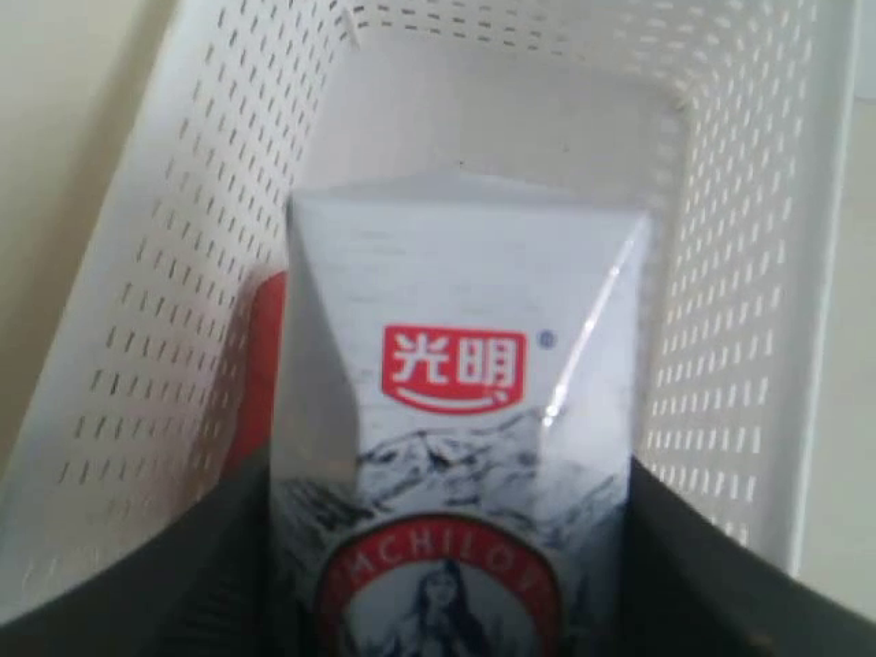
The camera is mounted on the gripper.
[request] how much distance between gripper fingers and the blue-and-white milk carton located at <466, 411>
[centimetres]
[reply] 4.7
